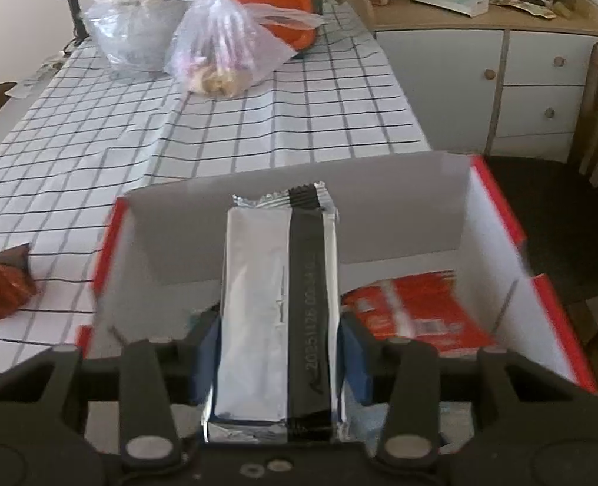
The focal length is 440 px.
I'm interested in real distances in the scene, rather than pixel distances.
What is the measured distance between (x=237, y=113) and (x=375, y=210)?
332mm

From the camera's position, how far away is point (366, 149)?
1.659ft

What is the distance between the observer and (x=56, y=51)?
1006 mm

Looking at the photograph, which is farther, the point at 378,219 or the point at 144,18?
the point at 144,18

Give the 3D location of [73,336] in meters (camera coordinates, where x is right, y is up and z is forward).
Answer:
(-0.202, -0.087, 0.354)

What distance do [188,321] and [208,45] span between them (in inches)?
16.78

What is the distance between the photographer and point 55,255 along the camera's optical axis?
16.86 inches

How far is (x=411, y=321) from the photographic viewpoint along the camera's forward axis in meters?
0.28

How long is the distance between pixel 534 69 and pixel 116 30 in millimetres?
849

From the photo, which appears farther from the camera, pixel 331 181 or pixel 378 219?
pixel 378 219

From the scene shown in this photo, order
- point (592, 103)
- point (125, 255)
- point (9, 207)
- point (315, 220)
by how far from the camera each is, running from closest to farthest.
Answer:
point (315, 220), point (125, 255), point (9, 207), point (592, 103)

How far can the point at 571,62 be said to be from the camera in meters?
0.79

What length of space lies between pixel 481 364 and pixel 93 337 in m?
0.23

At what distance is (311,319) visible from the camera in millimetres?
129

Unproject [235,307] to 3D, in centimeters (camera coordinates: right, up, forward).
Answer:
(-1.9, -2.0, 13.3)

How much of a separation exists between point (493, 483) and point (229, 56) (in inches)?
24.62

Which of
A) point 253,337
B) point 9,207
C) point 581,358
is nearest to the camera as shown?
point 253,337

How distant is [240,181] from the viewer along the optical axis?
1.043 ft

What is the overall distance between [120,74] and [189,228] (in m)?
0.55

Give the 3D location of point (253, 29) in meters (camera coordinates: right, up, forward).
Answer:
(-0.062, 0.295, 0.556)

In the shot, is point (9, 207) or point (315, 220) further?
point (9, 207)

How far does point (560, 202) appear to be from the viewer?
86.3 cm

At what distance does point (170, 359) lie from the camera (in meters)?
0.09
